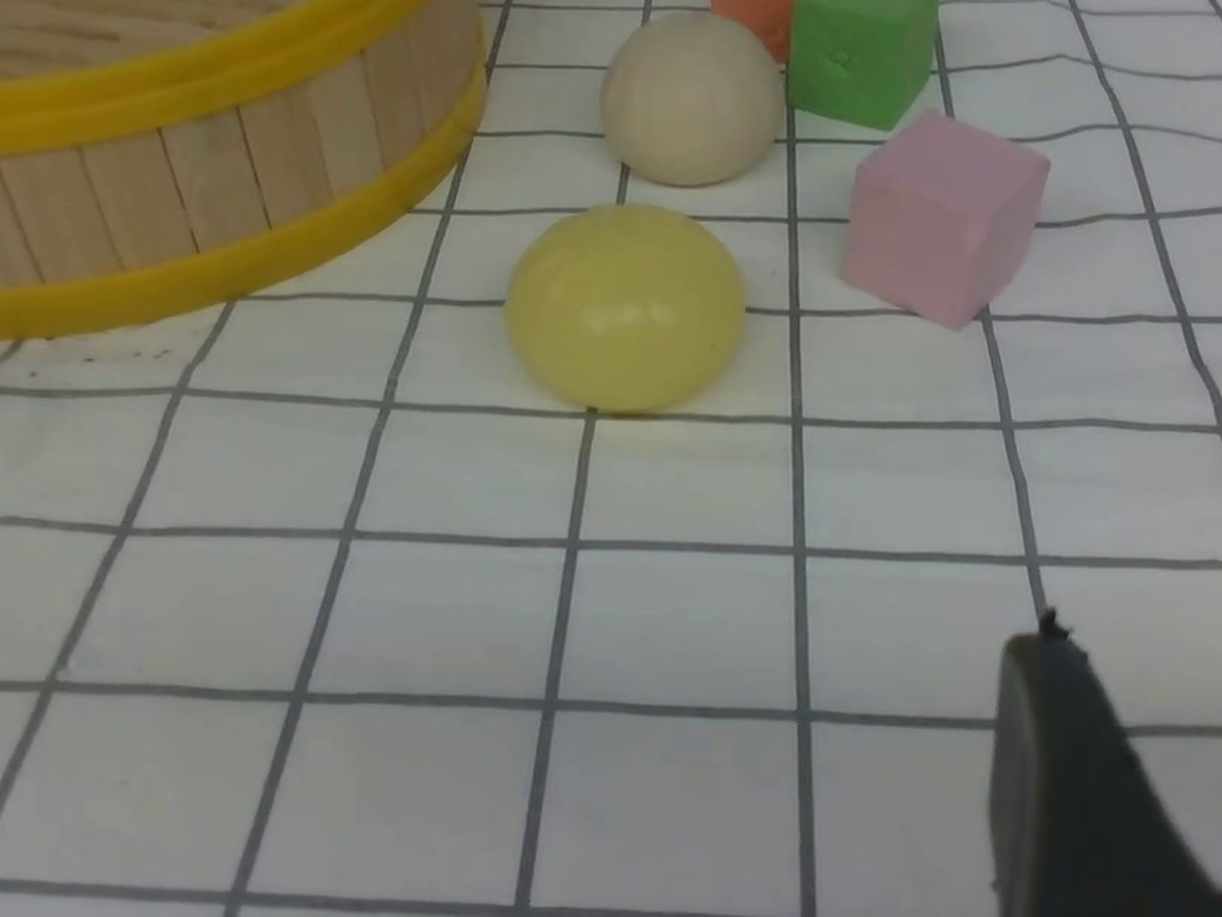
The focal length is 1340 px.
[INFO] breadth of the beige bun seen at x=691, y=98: 2.0 inches
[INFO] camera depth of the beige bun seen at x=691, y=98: 13.8 inches
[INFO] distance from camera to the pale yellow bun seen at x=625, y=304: 11.3 inches
